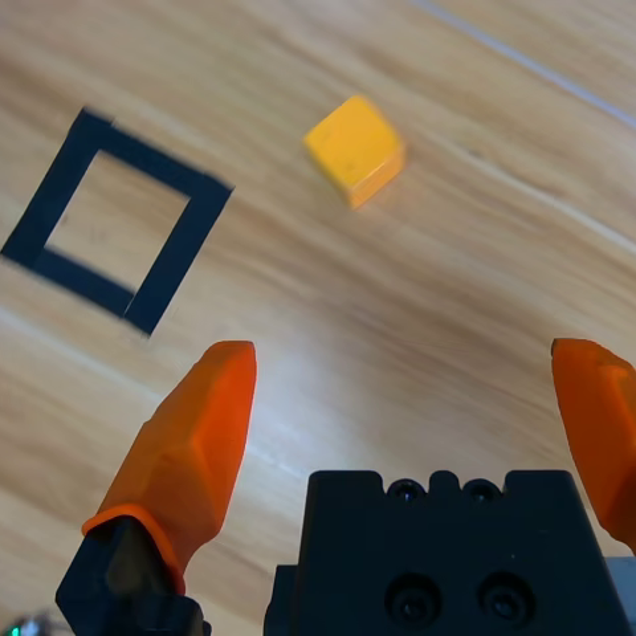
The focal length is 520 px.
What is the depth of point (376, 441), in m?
0.311
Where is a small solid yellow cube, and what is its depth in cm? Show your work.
Position in the image: (353, 145)
Edges: (330, 114), (385, 183)
Apparent size = √((385 − 330)² + (183 − 114)²) = 88 px
Actual size ≈ 4.8 cm
Depth = focal length × actual size / apparent size = 520 × 4.8 / 88 = 28.4 cm
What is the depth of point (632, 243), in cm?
31.8
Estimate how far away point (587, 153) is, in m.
0.317
